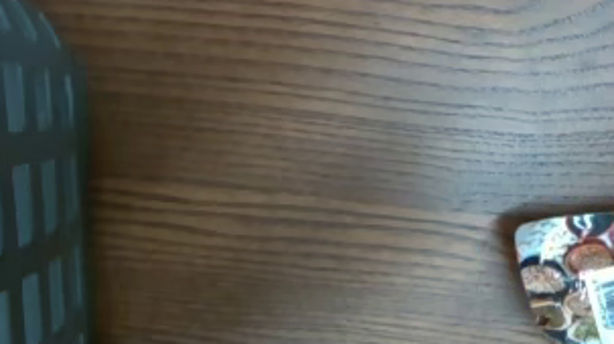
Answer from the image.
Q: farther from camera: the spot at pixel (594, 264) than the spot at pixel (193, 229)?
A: nope
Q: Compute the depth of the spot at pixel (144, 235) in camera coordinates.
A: about 13.0 in
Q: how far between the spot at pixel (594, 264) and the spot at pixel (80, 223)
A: about 8.9 in
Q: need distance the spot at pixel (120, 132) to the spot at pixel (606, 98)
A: about 9.1 in
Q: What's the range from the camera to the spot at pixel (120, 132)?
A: about 12.9 in
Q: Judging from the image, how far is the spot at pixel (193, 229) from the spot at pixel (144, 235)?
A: about 0.9 in
